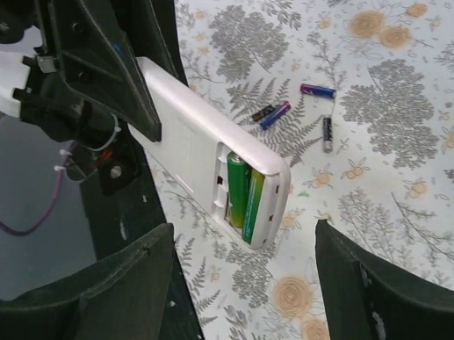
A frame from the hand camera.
Please say distance from gripper finger tip until the battery @ (x=239, y=169).

2.7 cm.

